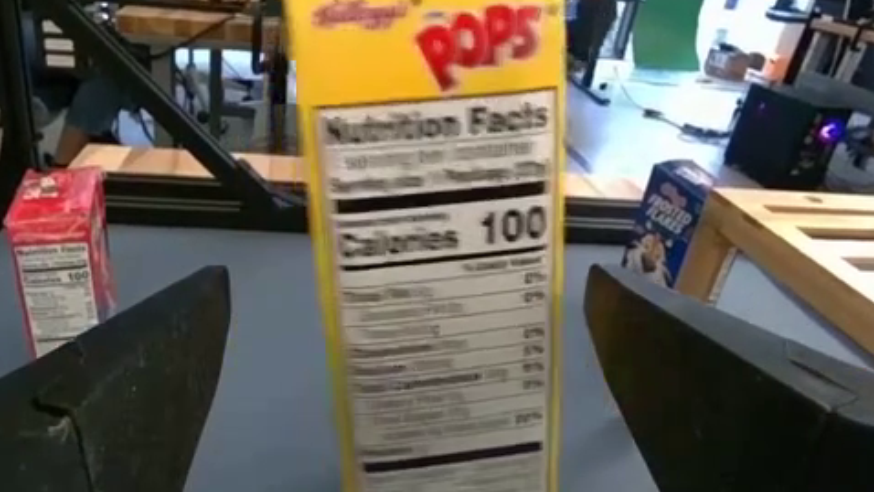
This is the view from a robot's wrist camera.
Suppose the image were accidentally flipped left-to-right. On which side of centre would the blue cereal box at (x=681, y=183) then be, left or right?
Left.
Which vertical edge of the picture, left or right, is nearest to the blue cereal box at (x=681, y=183)?
Right.
